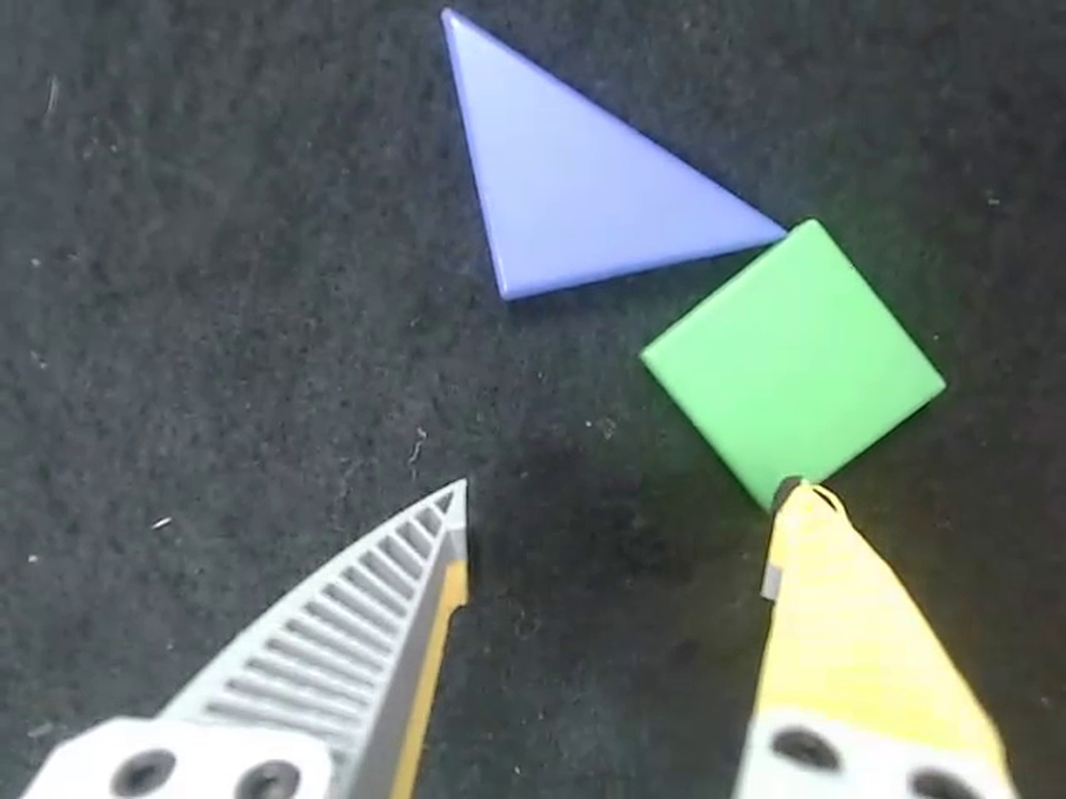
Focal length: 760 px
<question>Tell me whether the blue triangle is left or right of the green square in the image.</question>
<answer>left</answer>
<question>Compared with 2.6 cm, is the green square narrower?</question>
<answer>no</answer>
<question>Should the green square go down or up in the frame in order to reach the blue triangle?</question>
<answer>up</answer>
